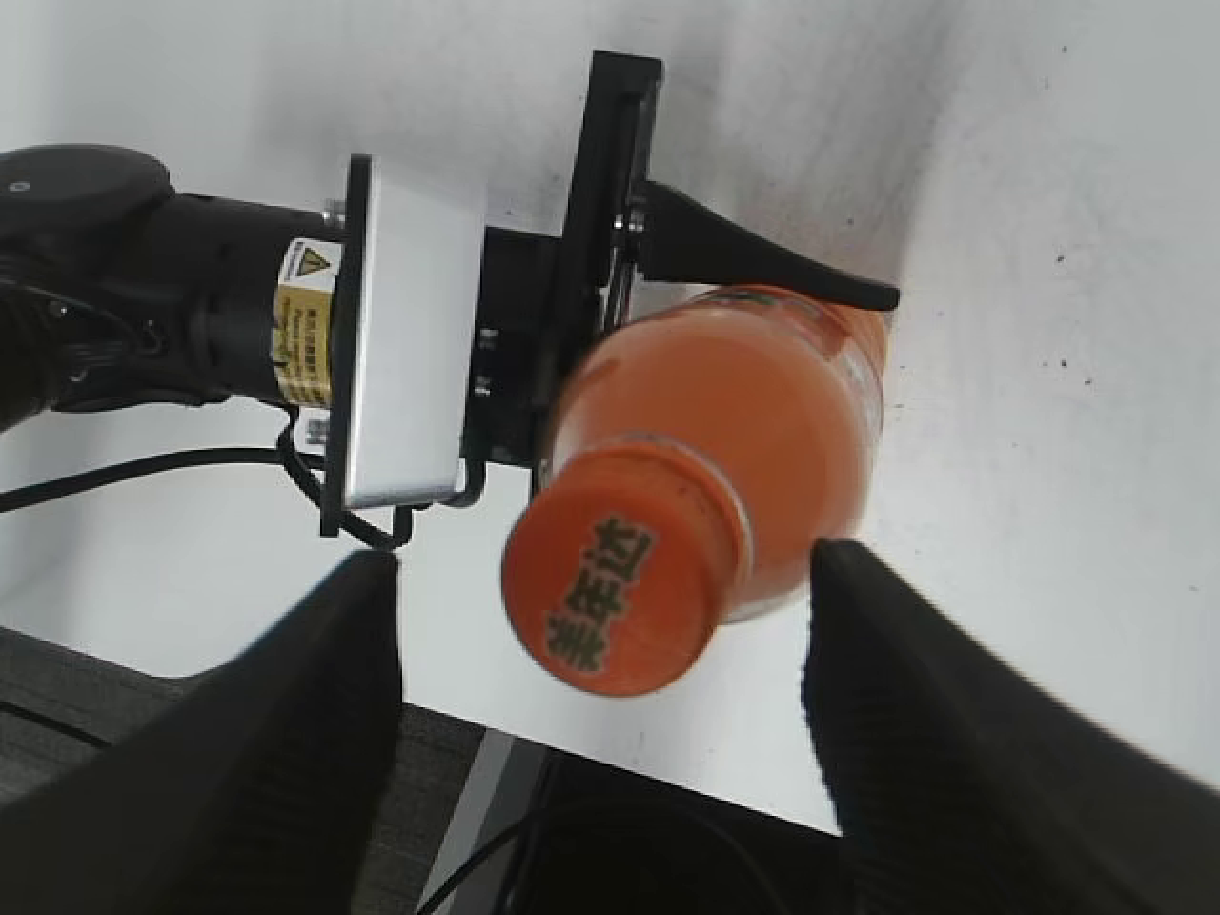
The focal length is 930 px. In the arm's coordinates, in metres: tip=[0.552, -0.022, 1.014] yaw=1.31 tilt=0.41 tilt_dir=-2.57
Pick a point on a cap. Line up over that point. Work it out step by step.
Cap: at (614, 593)
Going straight down, the gripper lands at: (605, 619)
Offset right in the image: about 0.002 m
Offset up in the image: about 0.005 m
Image right, in the arm's axes = (cos(yaw), sin(yaw)) = (cos(1.31), sin(1.31)) = (0.258, 0.966)
Image up, in the arm's axes = (-sin(yaw), cos(yaw)) = (-0.966, 0.258)
Move = offset right * image right + offset up * image up = 0.002 * (0.258, 0.966) + 0.005 * (-0.966, 0.258) = (-0.004, 0.003) m
Target = tip + move = (0.552, -0.022) + (-0.004, 0.003) = (0.548, -0.019) m
Length of the move = sqrt((-0.004)^2 + 0.003^2) = 0.005 m
Lined up to begin with (within 0.02 m)? 0.005 < 0.02, so yes
